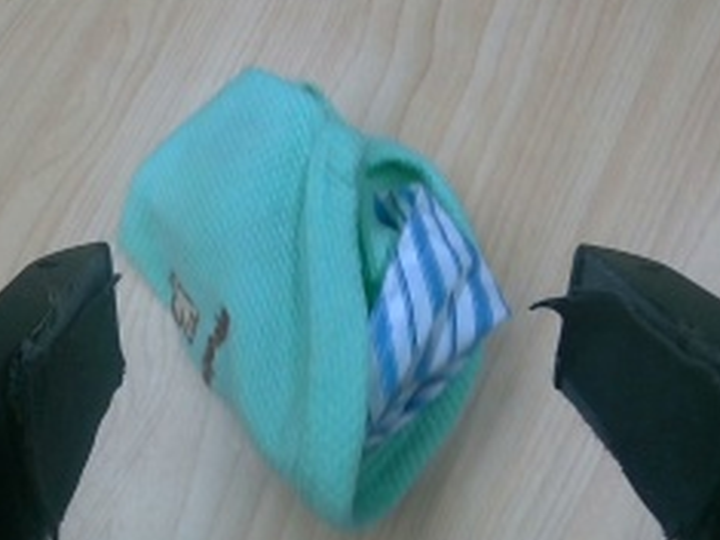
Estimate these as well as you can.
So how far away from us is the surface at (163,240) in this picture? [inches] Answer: 8.3
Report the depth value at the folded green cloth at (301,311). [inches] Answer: 6.8
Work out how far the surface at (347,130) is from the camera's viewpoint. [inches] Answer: 7.5
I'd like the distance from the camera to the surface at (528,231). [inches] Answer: 8.8
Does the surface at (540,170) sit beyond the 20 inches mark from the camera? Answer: no
